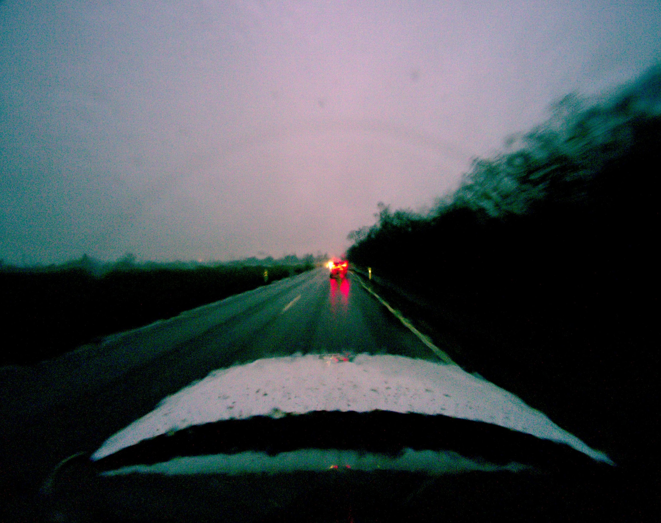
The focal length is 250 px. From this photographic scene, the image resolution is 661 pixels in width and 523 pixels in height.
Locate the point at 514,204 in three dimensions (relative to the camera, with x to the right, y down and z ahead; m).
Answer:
(8.08, -2.45, 11.14)

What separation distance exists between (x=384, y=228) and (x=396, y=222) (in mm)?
1828

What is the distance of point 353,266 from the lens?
23960 millimetres

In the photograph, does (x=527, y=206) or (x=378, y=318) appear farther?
(x=527, y=206)

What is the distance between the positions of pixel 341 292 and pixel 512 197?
16.2m

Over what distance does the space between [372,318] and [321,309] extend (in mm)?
2035

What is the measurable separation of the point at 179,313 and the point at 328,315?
5.29 m

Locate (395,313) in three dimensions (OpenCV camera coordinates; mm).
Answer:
(1748, 1539, 7172)

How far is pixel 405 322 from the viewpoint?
6.29 m

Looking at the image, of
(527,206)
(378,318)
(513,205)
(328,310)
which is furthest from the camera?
(513,205)

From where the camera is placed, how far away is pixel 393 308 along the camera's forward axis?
25.6 ft

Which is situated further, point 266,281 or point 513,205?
point 266,281

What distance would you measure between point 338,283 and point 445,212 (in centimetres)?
1117

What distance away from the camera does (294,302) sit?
31.1 ft

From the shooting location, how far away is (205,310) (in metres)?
8.77

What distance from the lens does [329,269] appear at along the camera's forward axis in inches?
941

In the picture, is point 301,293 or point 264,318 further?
point 301,293

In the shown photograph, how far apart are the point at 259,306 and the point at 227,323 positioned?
2.43m

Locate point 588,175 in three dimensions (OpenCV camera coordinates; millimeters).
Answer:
(7852, -2581, 7675)

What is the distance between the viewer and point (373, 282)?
17094 mm

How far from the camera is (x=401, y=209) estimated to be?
108 ft

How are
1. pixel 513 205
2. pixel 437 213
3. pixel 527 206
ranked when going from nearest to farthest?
pixel 527 206 < pixel 513 205 < pixel 437 213

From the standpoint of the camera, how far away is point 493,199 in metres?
12.2
